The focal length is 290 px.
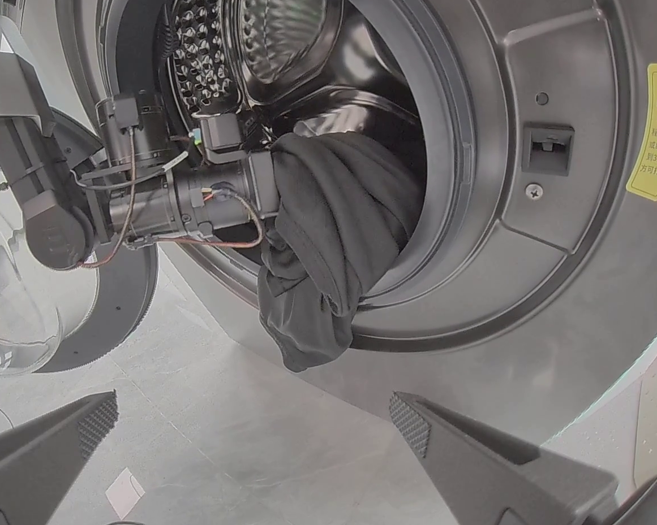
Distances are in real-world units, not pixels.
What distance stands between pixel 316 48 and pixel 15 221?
464 mm

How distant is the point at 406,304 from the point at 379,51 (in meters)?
0.326

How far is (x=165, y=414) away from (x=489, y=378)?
623 millimetres

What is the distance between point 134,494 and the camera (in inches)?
16.03

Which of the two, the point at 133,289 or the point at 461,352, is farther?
the point at 133,289

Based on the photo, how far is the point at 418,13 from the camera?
0.095m

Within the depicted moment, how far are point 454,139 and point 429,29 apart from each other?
0.049 meters

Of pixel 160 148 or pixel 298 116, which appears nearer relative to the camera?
pixel 160 148

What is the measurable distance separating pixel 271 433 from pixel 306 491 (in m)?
0.125

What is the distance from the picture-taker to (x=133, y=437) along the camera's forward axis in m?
0.502

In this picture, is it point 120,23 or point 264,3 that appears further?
point 264,3

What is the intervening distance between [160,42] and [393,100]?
0.312m

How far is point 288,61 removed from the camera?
410mm

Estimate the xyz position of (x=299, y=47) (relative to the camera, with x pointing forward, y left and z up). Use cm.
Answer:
(38.3, 2.8, 32.7)

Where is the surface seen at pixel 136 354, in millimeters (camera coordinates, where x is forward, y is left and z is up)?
(688, 526, -272)

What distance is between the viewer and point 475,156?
13.1cm

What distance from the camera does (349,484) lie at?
410 mm

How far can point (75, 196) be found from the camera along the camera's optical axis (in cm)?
15.4

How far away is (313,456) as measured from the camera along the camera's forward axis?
1.481 ft

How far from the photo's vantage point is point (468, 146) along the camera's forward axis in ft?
0.423

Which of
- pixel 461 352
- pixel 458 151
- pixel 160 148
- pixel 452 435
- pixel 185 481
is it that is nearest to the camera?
pixel 452 435

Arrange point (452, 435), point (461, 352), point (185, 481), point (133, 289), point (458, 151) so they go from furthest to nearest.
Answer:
point (185, 481) → point (133, 289) → point (461, 352) → point (458, 151) → point (452, 435)

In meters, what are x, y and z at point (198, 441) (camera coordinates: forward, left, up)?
(0.490, 0.237, -0.364)
